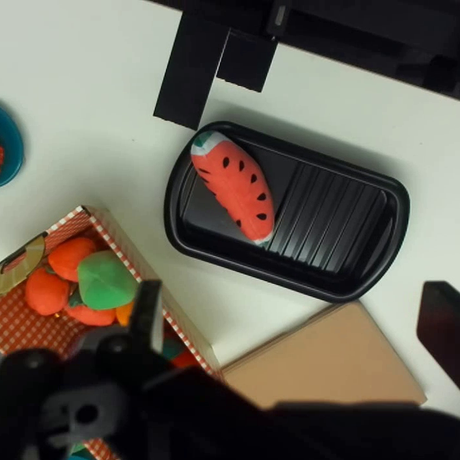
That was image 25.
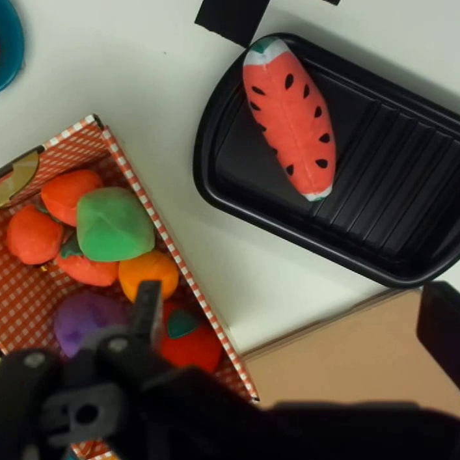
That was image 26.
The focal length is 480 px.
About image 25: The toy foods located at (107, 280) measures 2.2 in across.
